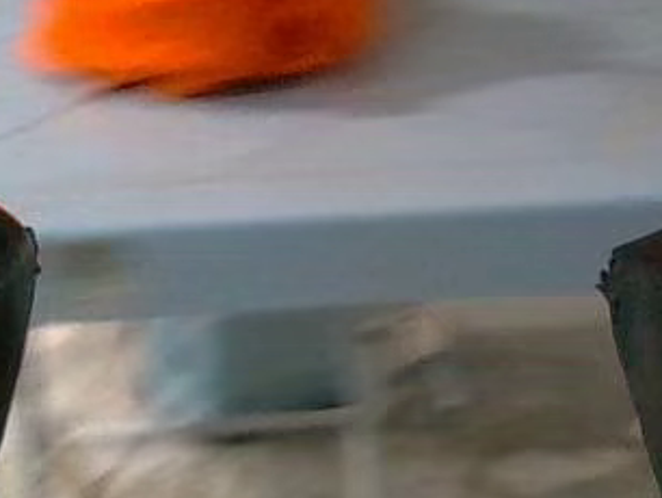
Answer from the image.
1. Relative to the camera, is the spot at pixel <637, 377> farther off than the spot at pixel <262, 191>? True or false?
false
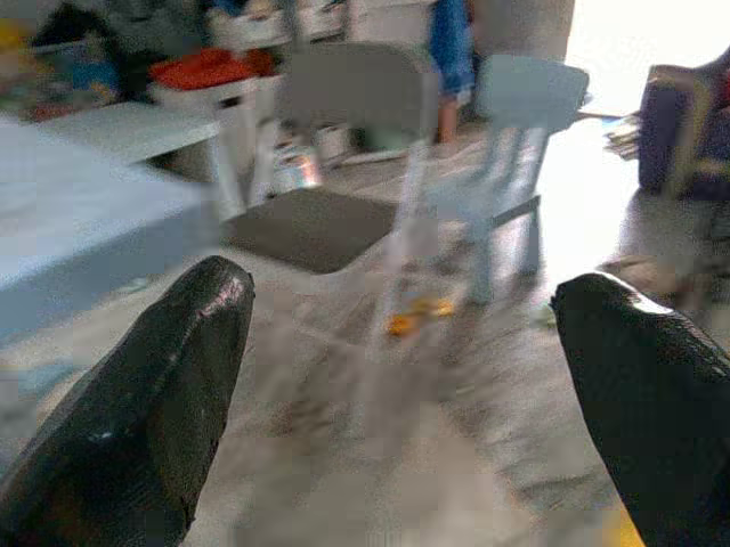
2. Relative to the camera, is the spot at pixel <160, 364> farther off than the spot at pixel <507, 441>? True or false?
false
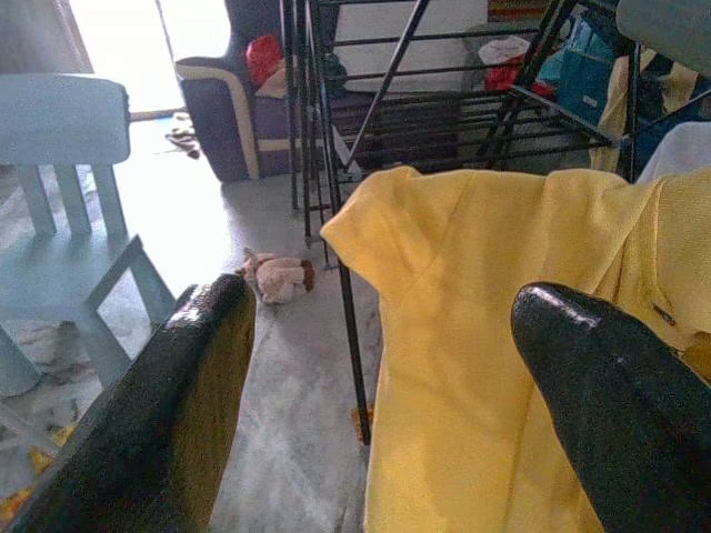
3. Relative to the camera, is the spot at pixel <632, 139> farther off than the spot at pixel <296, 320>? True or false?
false
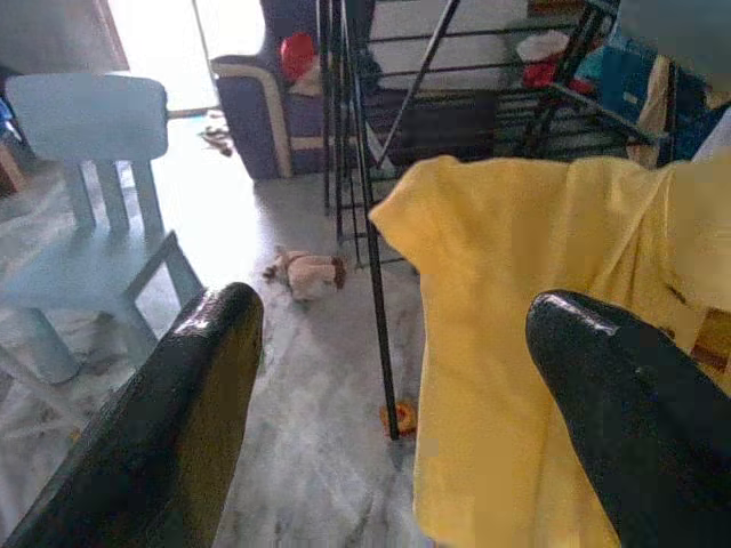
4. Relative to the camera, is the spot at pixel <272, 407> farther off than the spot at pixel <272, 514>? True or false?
true
